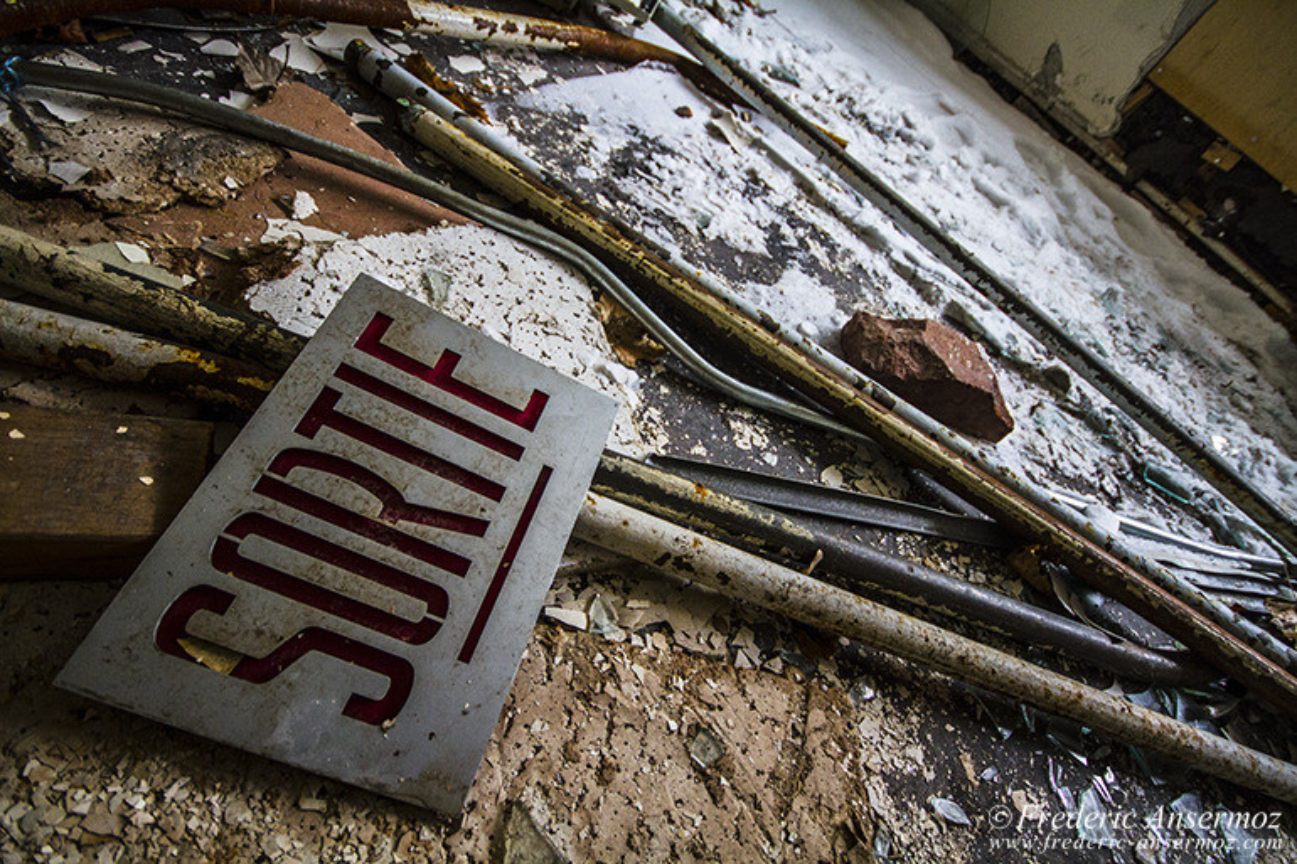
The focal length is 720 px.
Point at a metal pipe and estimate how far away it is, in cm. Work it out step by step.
Position in the image: (875, 570)
Edges: (597, 474), (1203, 681)
Size in the image = sqrt((1203 - 597)^2 + (681 - 474)^2) = 640 px
Real size ≈ 46.2 cm
Distance from the camera = focal length * real size / size in the image = 720 * 46.2 / 640 = 52.0 cm
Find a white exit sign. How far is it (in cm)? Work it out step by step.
Position in the image: (362, 554)
Edges: (206, 731), (534, 362)
Size in the image = sqrt((534 - 206)^2 + (731 - 362)^2) = 494 px
Real size ≈ 26.0 cm
Distance from the camera = focal length * real size / size in the image = 720 * 26.0 / 494 = 37.9 cm
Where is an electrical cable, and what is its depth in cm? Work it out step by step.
Position in the image: (437, 196)
Edges: (12, 61), (868, 438)
Size in the image = sqrt((868 - 12)^2 + (438 - 61)^2) = 935 px
Real size ≈ 75.1 cm
Distance from the camera = focal length * real size / size in the image = 720 * 75.1 / 935 = 57.8 cm
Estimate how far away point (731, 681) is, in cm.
47.8
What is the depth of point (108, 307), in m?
0.43
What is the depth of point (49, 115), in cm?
52.2
